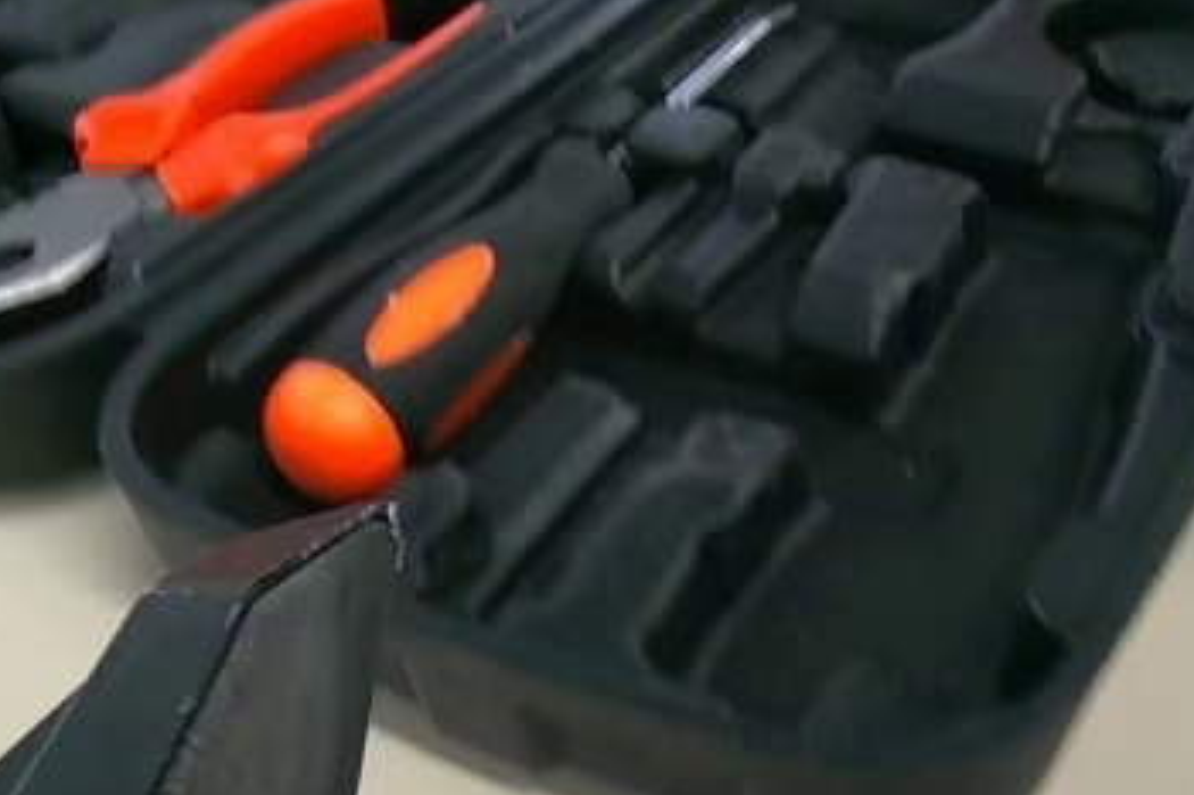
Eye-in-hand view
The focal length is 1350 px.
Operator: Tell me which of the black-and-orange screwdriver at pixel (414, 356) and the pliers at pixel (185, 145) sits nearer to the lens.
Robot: the black-and-orange screwdriver
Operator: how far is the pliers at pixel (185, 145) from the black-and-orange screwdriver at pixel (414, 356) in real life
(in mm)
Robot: 80 millimeters
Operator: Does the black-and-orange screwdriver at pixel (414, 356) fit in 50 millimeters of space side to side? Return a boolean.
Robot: true
